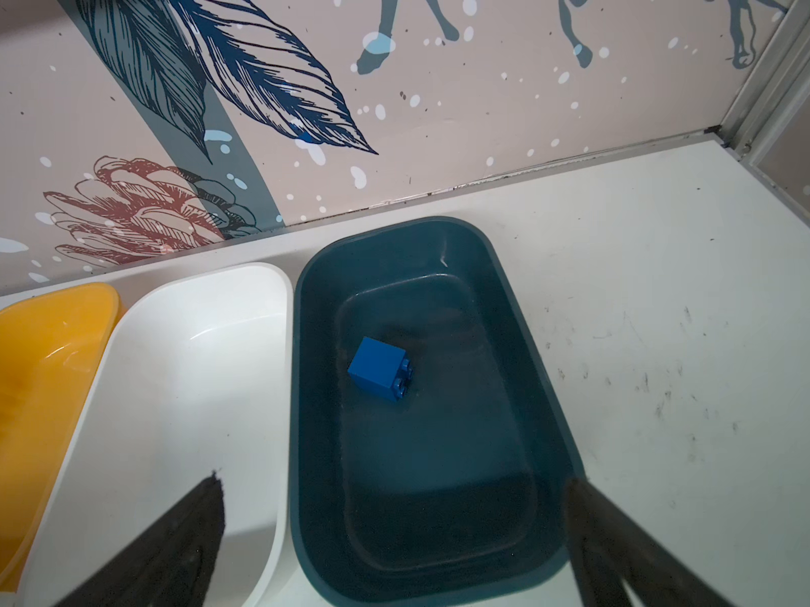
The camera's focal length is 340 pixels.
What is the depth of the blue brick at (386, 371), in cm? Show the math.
True span ≈ 4.9 cm
Edge pixels: (353, 359), (409, 380)
Span in pixels = √((409 - 353)² + (380 - 359)²) = 60 px
Depth = focal length · true span / span in pixels = 340 · 4.9 / 60 = 27.8 cm
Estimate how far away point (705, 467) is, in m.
0.225
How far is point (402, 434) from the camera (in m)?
0.264
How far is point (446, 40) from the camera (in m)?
0.327
